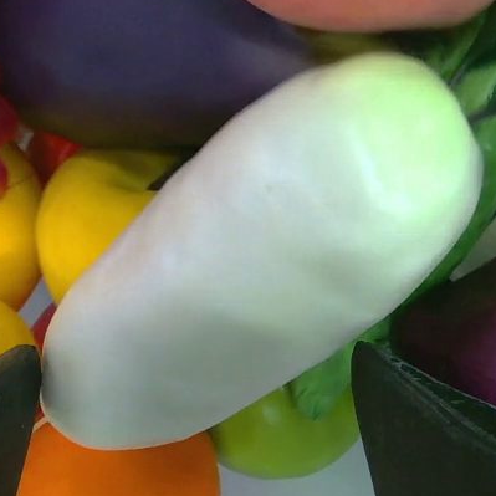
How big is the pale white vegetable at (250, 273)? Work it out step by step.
Real size ≈ 12.0 cm
Opposite edges: (76, 440), (446, 87)
Apparent size = √((446 - 76)² + (440 - 87)²) = 511 px
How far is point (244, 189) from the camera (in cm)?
10.7
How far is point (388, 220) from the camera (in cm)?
10.0
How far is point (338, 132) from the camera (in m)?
0.10
